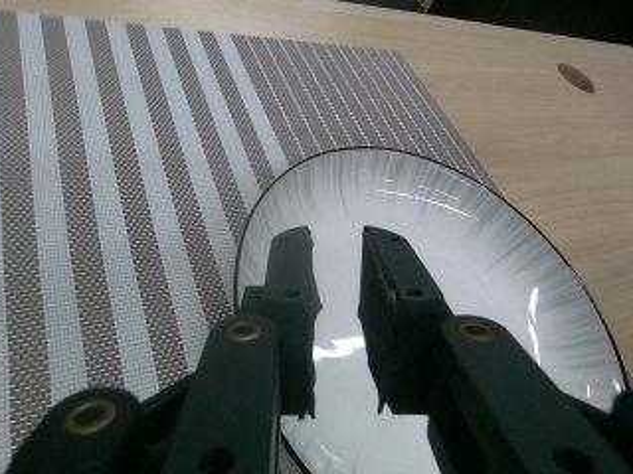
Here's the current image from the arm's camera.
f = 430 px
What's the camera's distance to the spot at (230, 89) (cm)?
26.0cm.

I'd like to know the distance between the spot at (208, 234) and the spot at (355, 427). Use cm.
10.5cm.

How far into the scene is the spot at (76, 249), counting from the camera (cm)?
17.0cm.

